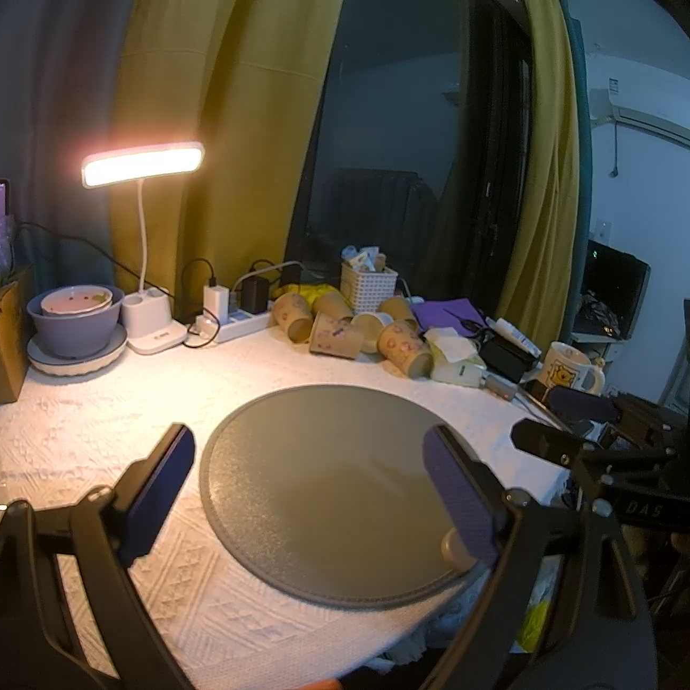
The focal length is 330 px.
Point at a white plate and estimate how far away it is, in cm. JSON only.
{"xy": [44, 362], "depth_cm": 35.0}
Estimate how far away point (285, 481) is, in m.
0.296
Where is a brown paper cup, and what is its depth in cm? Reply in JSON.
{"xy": [292, 312], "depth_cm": 57.6}
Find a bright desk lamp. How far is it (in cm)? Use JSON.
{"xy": [147, 317], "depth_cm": 49.7}
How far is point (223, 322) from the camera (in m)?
0.564
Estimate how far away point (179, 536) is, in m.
0.221
